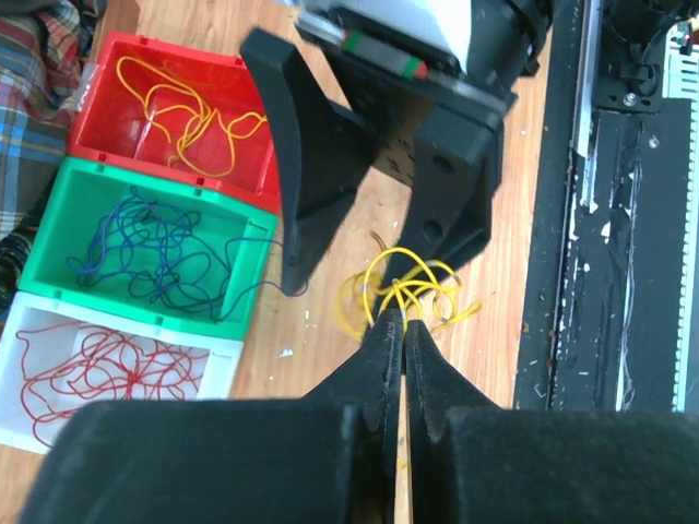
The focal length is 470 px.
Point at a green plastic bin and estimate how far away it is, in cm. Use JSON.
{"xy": [93, 186], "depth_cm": 42.9}
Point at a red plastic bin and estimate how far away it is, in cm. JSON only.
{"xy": [116, 139], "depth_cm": 44.9}
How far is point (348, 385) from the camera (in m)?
0.09
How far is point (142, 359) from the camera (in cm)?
45.5
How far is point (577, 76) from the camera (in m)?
0.51
